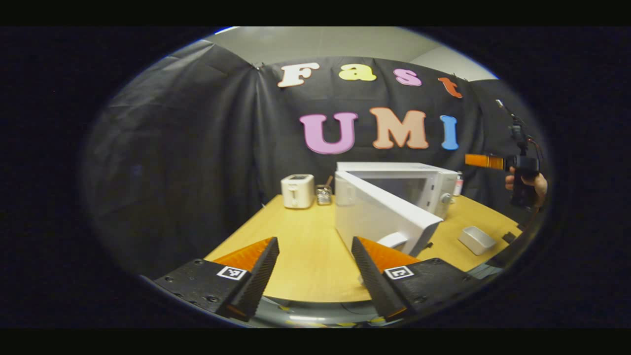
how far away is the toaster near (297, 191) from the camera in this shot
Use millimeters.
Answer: I'd say 659mm.
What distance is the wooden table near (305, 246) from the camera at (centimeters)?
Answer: I'd estimate 41.9cm.
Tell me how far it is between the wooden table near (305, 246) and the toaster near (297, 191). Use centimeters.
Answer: Just about 29.6cm.
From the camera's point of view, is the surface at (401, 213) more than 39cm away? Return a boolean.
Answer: false
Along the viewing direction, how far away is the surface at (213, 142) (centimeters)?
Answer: Around 59.9cm.
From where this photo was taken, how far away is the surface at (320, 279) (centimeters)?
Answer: The depth is 28.0cm.
